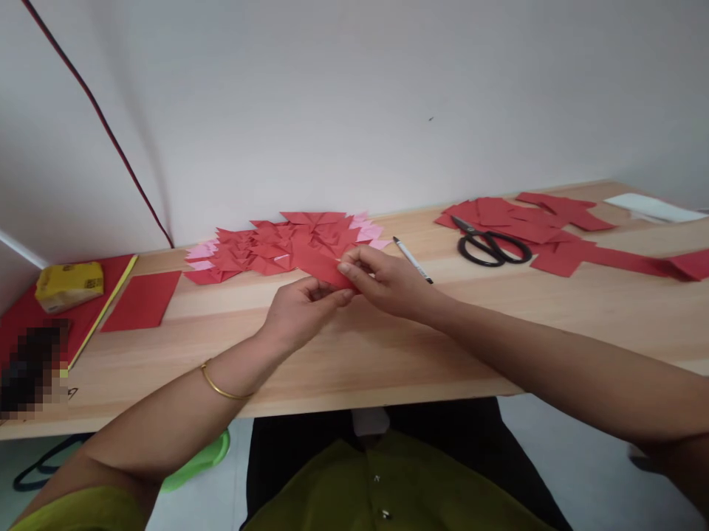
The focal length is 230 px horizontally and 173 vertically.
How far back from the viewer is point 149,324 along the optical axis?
0.302 m

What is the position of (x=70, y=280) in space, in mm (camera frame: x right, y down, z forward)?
(-517, 37, 311)

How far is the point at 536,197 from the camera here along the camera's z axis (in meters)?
0.537

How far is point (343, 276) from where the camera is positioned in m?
0.280

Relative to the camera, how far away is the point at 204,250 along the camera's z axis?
1.327 feet

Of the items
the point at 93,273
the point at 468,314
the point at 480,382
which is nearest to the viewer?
the point at 468,314

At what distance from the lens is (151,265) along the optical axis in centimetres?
38.6

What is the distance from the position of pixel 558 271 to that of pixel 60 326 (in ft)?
2.553

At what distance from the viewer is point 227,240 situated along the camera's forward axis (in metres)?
0.410

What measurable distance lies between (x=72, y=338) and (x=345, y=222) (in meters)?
0.535

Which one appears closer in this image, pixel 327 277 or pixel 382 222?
pixel 327 277

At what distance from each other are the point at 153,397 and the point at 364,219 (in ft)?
1.538

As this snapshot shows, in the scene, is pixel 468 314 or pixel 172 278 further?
pixel 172 278

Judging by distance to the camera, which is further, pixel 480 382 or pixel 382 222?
pixel 382 222

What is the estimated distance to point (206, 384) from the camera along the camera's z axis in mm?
197

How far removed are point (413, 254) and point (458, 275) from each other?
0.247 ft

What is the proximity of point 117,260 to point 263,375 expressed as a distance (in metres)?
0.474

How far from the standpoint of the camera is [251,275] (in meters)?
0.379

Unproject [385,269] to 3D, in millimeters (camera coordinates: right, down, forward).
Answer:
(30, 5, 260)

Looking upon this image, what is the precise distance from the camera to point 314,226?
0.435 meters

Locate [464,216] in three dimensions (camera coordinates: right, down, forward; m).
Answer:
(0.190, -0.120, 0.497)

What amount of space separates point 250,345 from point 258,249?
0.237 meters

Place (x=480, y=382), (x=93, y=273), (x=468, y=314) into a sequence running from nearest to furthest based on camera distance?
(x=468, y=314)
(x=480, y=382)
(x=93, y=273)
